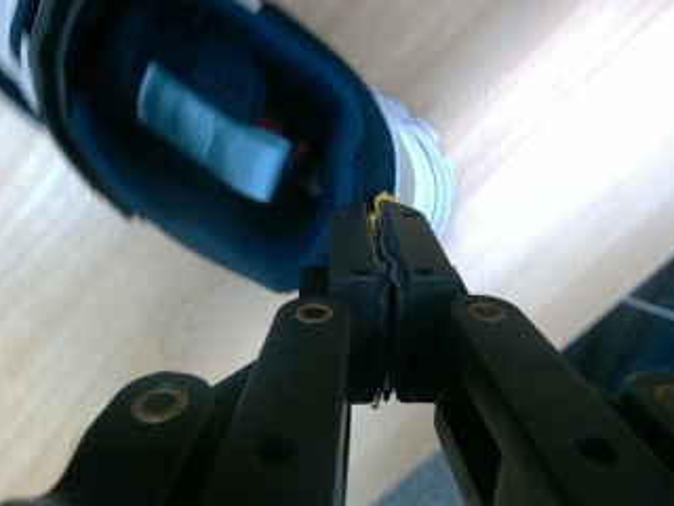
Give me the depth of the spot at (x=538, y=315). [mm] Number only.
212
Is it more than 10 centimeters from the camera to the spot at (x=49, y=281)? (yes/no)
yes
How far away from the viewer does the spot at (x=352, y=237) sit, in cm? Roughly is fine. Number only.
11
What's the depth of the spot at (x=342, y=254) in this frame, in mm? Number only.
97
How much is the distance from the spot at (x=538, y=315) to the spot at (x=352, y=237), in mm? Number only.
142
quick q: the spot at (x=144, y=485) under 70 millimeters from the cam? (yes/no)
yes
